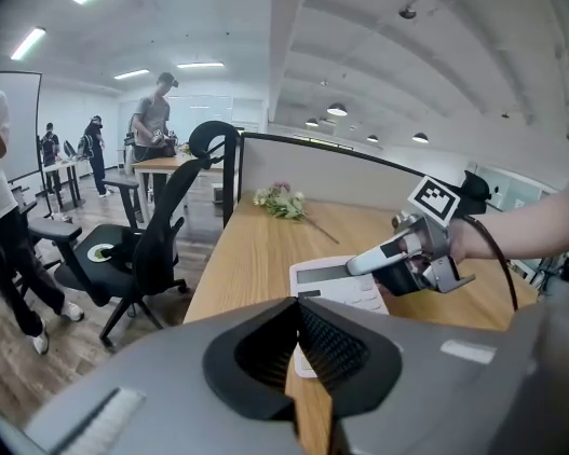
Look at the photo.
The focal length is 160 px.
Could you tell me how far apart pixel <184, 234> and pixel <384, 236> really are? I'd say 1.75 m.
Range to pixel <249, 104>? Pixel <249, 104> sits about 4.43 m away.
camera to pixel <184, 212> distance pls I'd estimate 1.99 m.
What's the depth of pixel <384, 236> in this frame? 0.50 m from the camera.
Tell me the distance from the viewpoint to pixel <175, 229>. About 0.70 m from the camera.
Is it more than 2 m from the camera to pixel <184, 234>? No.
How distant is pixel <188, 204> from pixel <255, 93>? Around 4.27 m, point to point.
